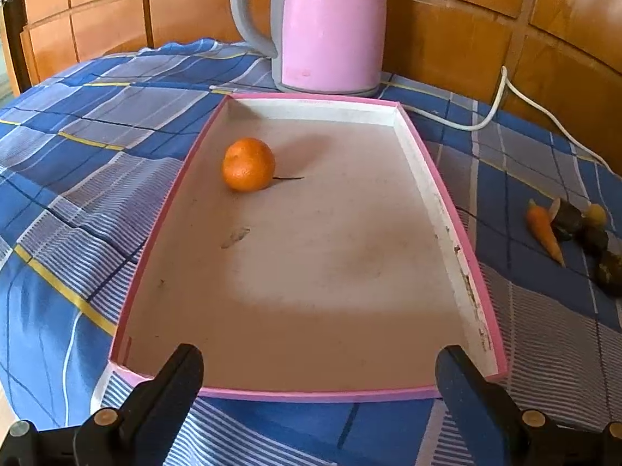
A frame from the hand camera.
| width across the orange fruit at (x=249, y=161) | 4 cm |
